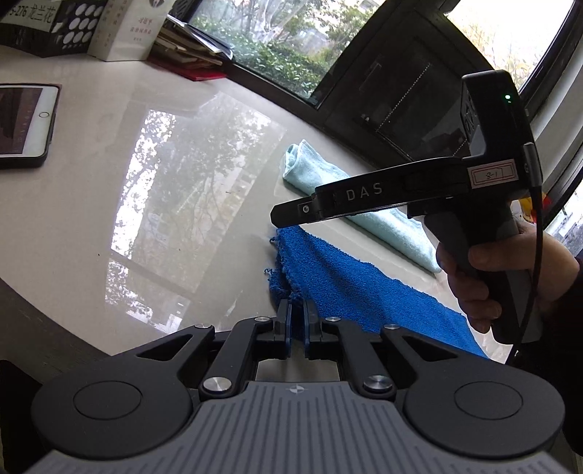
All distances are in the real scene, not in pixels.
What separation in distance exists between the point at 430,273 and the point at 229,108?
48.7cm

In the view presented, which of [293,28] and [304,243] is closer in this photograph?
[304,243]

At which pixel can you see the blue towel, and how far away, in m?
[346,281], 0.230 m

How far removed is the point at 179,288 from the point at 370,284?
0.175 m

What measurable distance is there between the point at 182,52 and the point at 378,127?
69.4 cm

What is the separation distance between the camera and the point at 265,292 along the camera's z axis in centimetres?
18.4

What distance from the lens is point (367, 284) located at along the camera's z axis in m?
0.247

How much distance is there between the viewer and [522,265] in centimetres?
12.8

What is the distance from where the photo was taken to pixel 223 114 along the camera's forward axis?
1.416 ft

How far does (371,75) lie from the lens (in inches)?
30.04

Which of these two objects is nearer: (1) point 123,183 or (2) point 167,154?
(1) point 123,183

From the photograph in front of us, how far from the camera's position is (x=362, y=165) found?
0.823m

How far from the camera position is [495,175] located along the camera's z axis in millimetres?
119

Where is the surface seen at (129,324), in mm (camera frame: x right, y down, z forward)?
(-82, 41, 110)

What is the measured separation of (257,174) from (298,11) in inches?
31.39

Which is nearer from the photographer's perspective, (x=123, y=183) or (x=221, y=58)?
(x=123, y=183)

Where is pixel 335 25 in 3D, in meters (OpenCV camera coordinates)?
(0.123, -0.730, 0.717)

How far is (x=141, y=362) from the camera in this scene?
0.063 metres

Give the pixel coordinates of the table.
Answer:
(146,219)
